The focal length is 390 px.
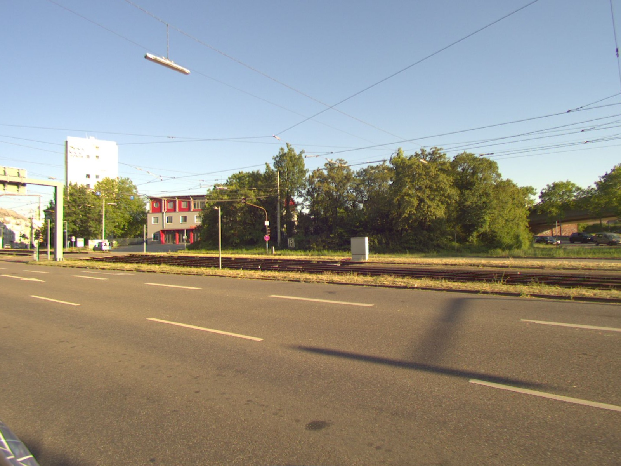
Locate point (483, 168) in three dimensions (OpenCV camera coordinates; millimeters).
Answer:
(18241, -6583, 41320)

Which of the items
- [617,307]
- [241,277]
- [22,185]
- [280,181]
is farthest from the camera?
[280,181]

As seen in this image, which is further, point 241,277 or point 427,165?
point 427,165

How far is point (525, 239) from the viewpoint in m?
47.5

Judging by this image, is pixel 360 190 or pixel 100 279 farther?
pixel 360 190

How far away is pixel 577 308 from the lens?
26.5ft

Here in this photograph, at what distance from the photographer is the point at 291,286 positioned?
12.7 metres

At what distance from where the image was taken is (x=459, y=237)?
45.1 meters

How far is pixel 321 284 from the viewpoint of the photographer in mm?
13431

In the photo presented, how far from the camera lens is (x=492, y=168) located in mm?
41826

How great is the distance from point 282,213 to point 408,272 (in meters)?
39.2

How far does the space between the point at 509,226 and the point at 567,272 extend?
29.6 m

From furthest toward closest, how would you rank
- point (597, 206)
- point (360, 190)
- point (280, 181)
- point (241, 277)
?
point (597, 206) → point (280, 181) → point (360, 190) → point (241, 277)

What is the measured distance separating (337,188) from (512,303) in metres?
41.3

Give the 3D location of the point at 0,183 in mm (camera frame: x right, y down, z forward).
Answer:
(-21637, -3334, 26471)

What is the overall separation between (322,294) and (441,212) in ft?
108

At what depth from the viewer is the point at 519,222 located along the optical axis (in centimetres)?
4804

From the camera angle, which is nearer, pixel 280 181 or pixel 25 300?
pixel 25 300

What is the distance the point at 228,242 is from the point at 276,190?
1103 centimetres

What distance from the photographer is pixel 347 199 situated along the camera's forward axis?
50.9 meters

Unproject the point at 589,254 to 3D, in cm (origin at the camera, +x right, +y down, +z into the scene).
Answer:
(1945, 146, 2753)

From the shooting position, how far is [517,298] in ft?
31.0

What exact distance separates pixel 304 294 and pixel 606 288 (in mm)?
8600
